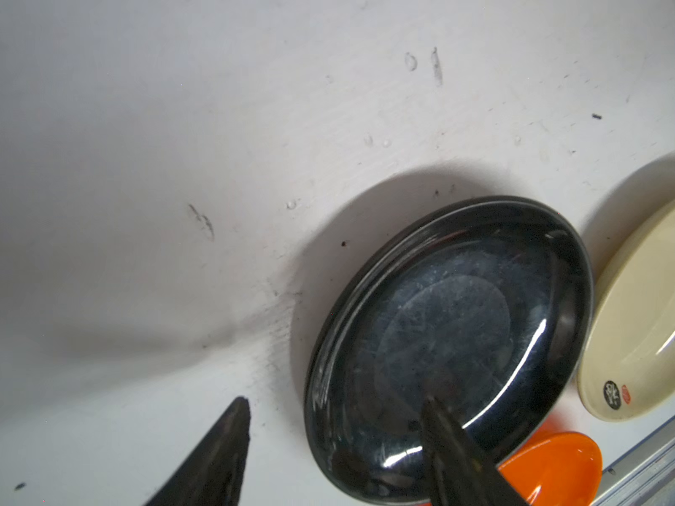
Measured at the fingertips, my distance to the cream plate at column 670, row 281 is 23.8 centimeters.
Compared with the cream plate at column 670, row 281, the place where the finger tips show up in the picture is lower.
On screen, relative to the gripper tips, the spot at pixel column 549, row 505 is lower.
